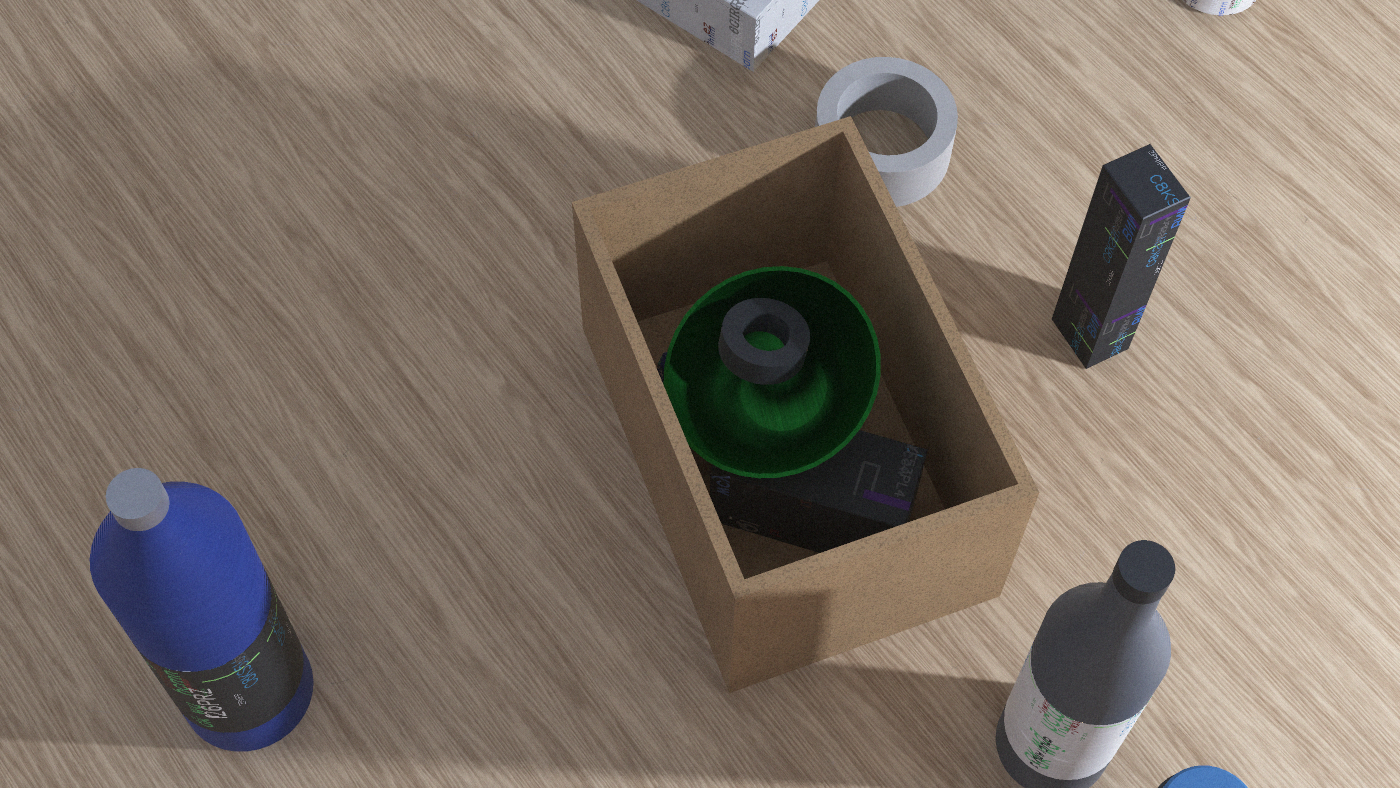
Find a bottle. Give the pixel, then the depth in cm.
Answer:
(1088, 674), 112.3 cm

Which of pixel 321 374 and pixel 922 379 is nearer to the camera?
pixel 922 379

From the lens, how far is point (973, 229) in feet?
4.93

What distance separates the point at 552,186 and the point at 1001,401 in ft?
1.25

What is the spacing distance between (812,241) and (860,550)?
33.0 centimetres

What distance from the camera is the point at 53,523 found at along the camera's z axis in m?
1.38

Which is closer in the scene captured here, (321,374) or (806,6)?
(321,374)

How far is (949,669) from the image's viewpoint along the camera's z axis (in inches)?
52.69

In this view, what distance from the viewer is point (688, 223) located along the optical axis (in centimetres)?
136.6

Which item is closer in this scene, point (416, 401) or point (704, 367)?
point (704, 367)

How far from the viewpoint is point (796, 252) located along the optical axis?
1.46 m

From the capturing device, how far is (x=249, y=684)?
1.22m

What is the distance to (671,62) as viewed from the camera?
1.57 m

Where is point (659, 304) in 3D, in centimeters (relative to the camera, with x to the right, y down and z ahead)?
(-3.0, -6.6, 144.9)

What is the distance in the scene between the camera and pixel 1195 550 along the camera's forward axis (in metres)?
1.38

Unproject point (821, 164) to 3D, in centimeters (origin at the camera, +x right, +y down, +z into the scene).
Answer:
(8.4, -15.8, 136.3)

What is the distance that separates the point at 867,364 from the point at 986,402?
3.62 inches
